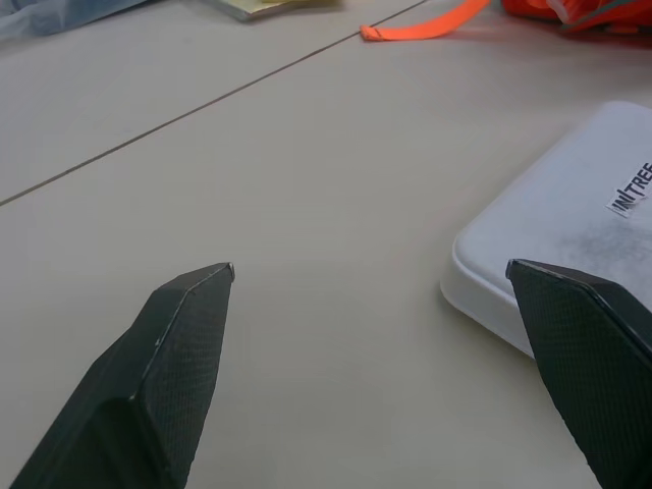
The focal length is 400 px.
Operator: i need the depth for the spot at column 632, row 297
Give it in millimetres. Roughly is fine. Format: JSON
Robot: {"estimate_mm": 71}
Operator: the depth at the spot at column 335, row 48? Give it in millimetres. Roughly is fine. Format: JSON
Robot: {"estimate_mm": 324}
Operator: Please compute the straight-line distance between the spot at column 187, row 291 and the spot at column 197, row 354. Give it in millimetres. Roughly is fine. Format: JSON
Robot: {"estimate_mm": 12}
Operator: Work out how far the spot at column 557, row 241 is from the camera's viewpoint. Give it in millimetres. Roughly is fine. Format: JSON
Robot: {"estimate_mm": 143}
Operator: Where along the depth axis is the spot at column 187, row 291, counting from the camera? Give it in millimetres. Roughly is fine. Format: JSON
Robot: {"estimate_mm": 75}
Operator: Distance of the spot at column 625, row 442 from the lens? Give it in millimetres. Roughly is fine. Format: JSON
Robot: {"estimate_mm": 63}
